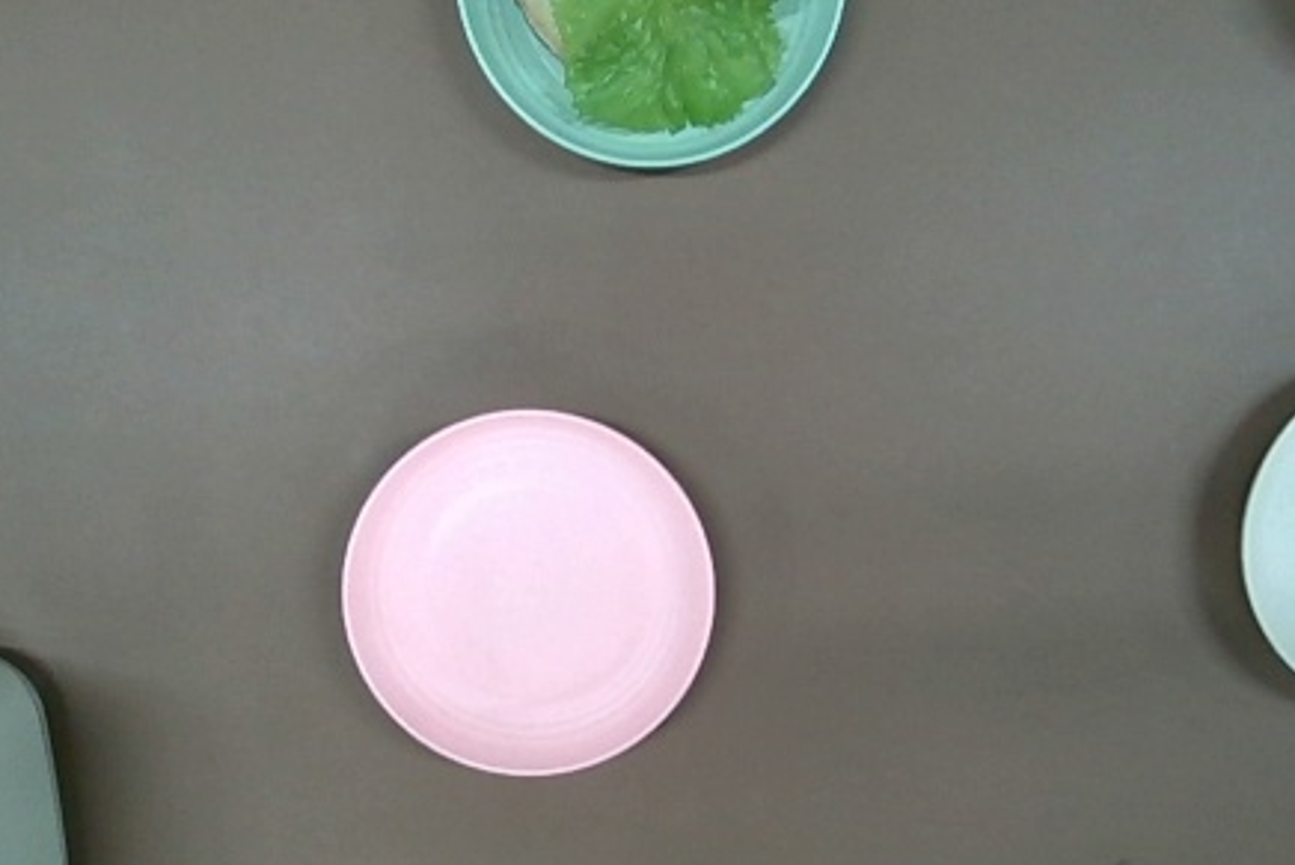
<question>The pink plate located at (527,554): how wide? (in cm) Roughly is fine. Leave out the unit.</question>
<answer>20</answer>
